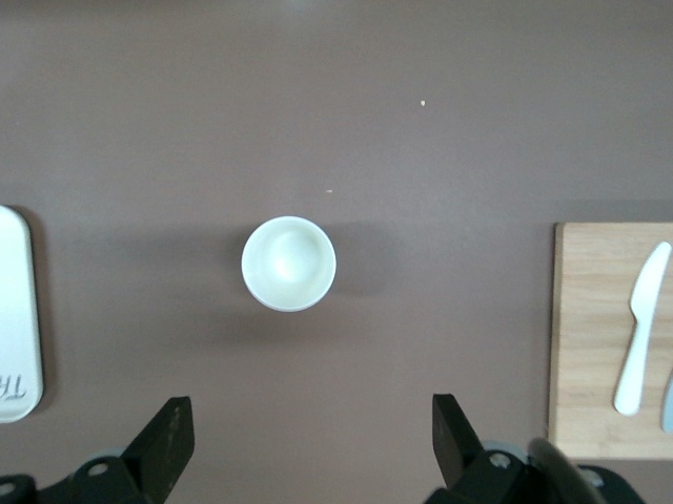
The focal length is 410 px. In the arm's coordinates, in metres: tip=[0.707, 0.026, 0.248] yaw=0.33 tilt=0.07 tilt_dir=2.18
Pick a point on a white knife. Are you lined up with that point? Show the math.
White knife: at (640, 329)
Going straight down, the gripper lands at: (331, 301)
Offset right in the image ≈ 0.304 m
Offset up in the image ≈ -0.028 m
Image right, in the arm's axes = (cos(yaw), sin(yaw)) = (cos(0.33), sin(0.33)) = (0.946, 0.324)
Image up, in the arm's axes = (-sin(yaw), cos(yaw)) = (-0.324, 0.946)
Move = offset right × image right + offset up × image up = 0.304 × (0.946, 0.324) + (-0.028) × (-0.324, 0.946) = (0.297, 0.072) m
Goal = tip + move = (0.707, 0.026) + (0.297, 0.072) = (1.004, 0.098) m
Length of the move = √(0.297² + 0.072²) = 0.306 m
Lined up (within 0.02 m)? 0.306 ≥ 0.02, so no
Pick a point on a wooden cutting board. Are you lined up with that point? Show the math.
Wooden cutting board: at (594, 348)
Going straight down, the gripper lands at: (331, 301)
Offset right in the image ≈ 0.261 m
Offset up in the image ≈ -0.047 m
Image right, in the arm's axes = (cos(yaw), sin(yaw)) = (cos(0.33), sin(0.33)) = (0.946, 0.324)
Image up, in the arm's axes = (-sin(yaw), cos(yaw)) = (-0.324, 0.946)
Move = offset right × image right + offset up × image up = 0.261 × (0.946, 0.324) + (-0.047) × (-0.324, 0.946) = (0.262, 0.040) m
Goal = tip + move = (0.707, 0.026) + (0.262, 0.040) = (0.969, 0.066) m
Length of the move = √(0.262² + 0.040²) = 0.265 m
Lined up (within 0.02 m)? 0.265 ≥ 0.02, so no
